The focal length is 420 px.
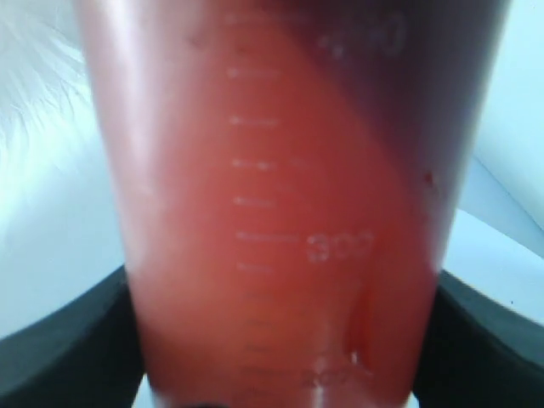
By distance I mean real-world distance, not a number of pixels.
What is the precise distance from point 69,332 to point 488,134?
0.437m

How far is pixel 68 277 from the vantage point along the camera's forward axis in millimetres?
376

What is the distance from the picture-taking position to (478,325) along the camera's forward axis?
0.250 feet

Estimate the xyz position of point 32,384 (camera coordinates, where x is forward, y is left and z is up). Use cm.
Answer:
(6.2, 3.5, -2.9)

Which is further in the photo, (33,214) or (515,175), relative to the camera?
(515,175)

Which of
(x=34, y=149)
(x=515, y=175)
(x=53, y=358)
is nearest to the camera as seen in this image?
(x=53, y=358)

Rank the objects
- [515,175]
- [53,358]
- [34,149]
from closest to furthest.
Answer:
1. [53,358]
2. [34,149]
3. [515,175]

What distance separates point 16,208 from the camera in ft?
1.178

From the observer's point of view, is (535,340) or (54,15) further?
(54,15)

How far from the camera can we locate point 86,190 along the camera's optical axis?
364 millimetres

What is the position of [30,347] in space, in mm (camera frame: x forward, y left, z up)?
(70, 40, -27)

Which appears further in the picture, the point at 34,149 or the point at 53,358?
the point at 34,149

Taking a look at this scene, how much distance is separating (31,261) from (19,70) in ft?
0.534

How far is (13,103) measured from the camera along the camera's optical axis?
355mm

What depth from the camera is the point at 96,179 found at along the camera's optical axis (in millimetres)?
364

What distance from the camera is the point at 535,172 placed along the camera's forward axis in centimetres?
41.6

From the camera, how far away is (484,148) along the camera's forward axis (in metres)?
0.453

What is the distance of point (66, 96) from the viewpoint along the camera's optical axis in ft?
1.180

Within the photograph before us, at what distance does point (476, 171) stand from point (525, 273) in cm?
13.9

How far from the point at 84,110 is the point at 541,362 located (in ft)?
1.204

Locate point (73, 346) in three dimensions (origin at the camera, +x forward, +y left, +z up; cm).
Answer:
(7.1, 3.3, -2.7)

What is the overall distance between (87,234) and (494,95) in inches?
14.61

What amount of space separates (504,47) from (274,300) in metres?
0.307
